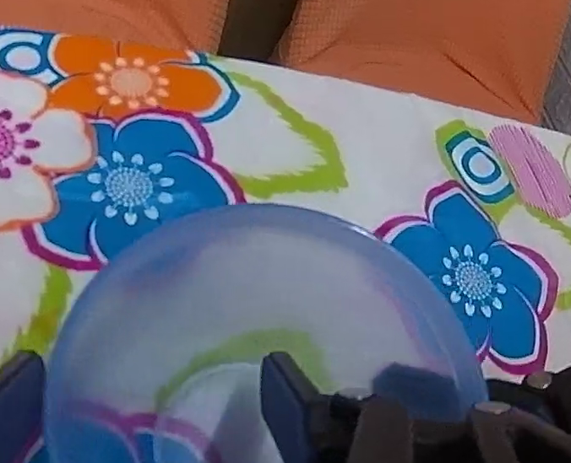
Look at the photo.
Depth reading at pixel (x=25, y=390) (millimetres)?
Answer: about 120 mm
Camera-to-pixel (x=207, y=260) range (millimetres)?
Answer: about 159 mm
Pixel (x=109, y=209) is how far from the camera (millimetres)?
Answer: about 191 mm
